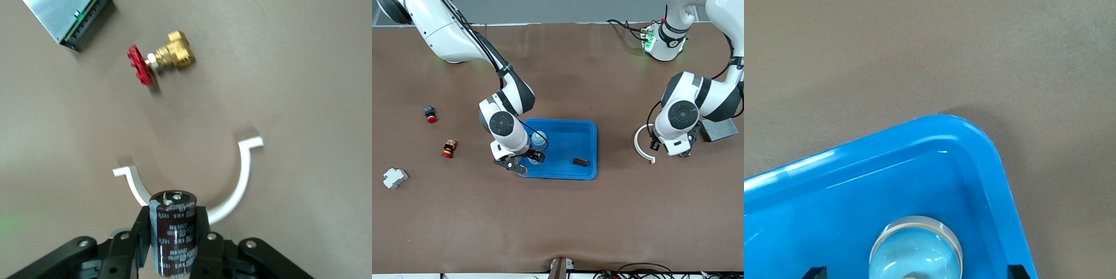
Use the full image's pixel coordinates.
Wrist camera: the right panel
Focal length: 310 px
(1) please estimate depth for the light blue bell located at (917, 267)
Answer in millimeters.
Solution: 177
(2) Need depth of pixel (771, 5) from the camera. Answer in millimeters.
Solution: 208
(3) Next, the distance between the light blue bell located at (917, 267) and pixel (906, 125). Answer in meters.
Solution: 0.084
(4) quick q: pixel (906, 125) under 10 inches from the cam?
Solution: Yes.
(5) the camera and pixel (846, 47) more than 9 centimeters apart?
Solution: Yes.
